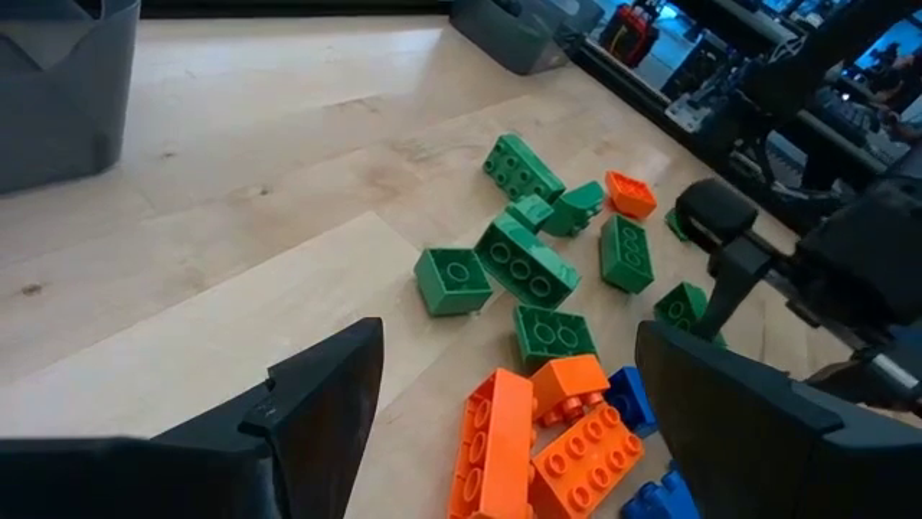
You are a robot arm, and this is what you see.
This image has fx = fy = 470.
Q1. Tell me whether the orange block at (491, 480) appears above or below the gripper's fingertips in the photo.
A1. Below.

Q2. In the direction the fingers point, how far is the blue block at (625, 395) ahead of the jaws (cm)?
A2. 11.3 cm.

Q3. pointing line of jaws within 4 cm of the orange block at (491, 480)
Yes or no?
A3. No.

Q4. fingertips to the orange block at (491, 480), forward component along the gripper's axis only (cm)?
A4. 4.1 cm.

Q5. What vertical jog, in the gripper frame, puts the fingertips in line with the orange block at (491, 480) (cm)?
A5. 8.2 cm down.

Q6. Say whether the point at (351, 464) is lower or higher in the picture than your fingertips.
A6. Lower.

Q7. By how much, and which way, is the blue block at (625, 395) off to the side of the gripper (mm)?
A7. 75 mm right.

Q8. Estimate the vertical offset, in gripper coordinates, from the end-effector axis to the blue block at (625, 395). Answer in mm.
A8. 95 mm down.

